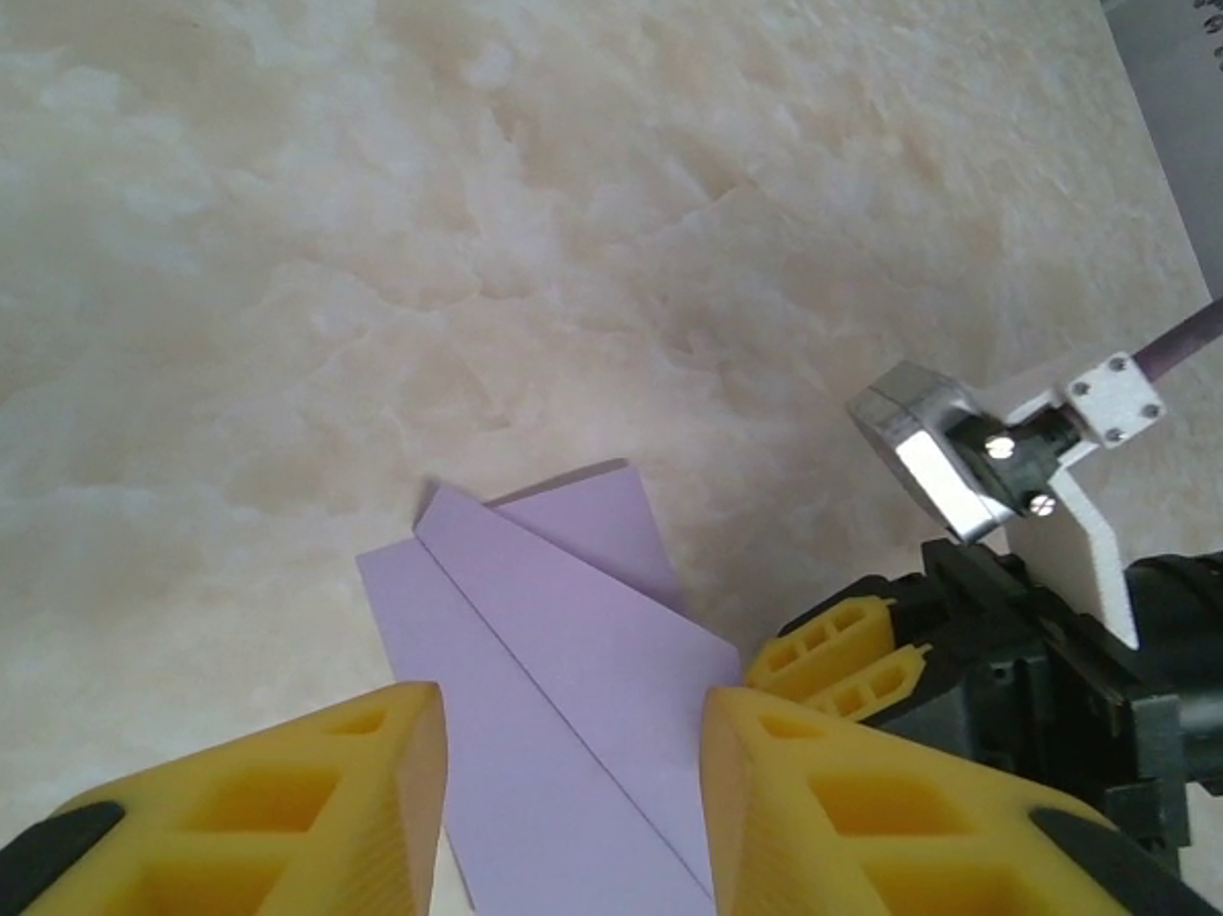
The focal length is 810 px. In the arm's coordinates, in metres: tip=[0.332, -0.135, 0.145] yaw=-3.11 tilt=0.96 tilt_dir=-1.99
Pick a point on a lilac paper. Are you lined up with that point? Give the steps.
Lilac paper: pixel (624, 665)
Going straight down, the gripper lands at: (291, 734)
Offset right in the image ≈ 0.099 m
Offset up in the image ≈ 0.022 m
Image right, in the arm's axes = (cos(yaw), sin(yaw)) = (cos(-3.11), sin(-3.11)) = (-1.000, -0.032)
Image up, in the arm's axes = (-sin(yaw), cos(yaw)) = (0.032, -1.000)
Move = offset right × image right + offset up × image up = 0.099 × (-1.000, -0.032) + 0.022 × (0.032, -1.000) = (-0.098, -0.025) m
Target = tip + move = (0.332, -0.135) + (-0.098, -0.025) = (0.234, -0.160) m
Length of the move = √((-0.098)² + (-0.025)²) = 0.101 m
Lined up (within 0.02 m)? 0.101 ≥ 0.02, so no
